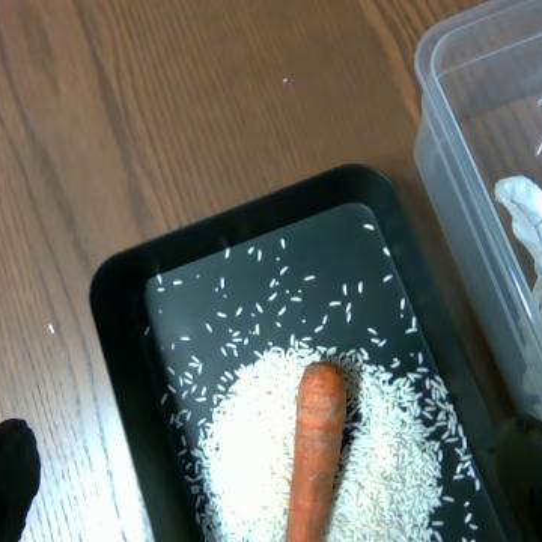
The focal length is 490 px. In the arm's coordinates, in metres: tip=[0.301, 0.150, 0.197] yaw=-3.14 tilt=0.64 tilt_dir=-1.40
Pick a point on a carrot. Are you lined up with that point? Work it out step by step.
Carrot: pixel (321, 414)
Going straight down, the gripper lands at: (301, 388)
Error right in the picture ≈ 0.011 m
Error up in the picture ≈ -0.013 m
Picture right, in the arm's axes = (cos(yaw), sin(yaw)) = (cos(-3.14), sin(-3.14)) = (-1.000, -0.002)
Picture up, in the arm's axes = (-sin(yaw), cos(yaw)) = (0.002, -1.000)
Move = error right * picture right + error up * picture up = 0.011 * (-1.000, -0.002) + (-0.013) * (0.002, -1.000) = (-0.011, 0.013) m
Target = tip + move = (0.301, 0.150) + (-0.011, 0.013) = (0.290, 0.163) m
Distance to move = sqrt((-0.011)^2 + 0.013^2) = 0.017 m
Lined up (within 0.02 m)? 0.017 < 0.02, so yes
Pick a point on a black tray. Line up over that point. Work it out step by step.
Black tray: pixel (149, 310)
Going straight down, the gripper lands at: (301, 388)
Error right in the picture ≈ -0.100 m
Error up in the picture ≈ 0.046 m
Picture right, in the arm's axes = (cos(yaw), sin(yaw)) = (cos(-3.14), sin(-3.14)) = (-1.000, -0.002)
Picture up, in the arm's axes = (-sin(yaw), cos(yaw)) = (0.002, -1.000)
Move = error right * picture right + error up * picture up = -0.100 * (-1.000, -0.002) + 0.046 * (0.002, -1.000) = (0.100, -0.046) m
Target = tip + move = (0.301, 0.150) + (0.100, -0.046) = (0.401, 0.104) m
Distance to move = sqrt(0.100^2 + (-0.046)^2) = 0.110 m
Lined up before the move (within 0.02 m)? 0.110 >= 0.02, so no
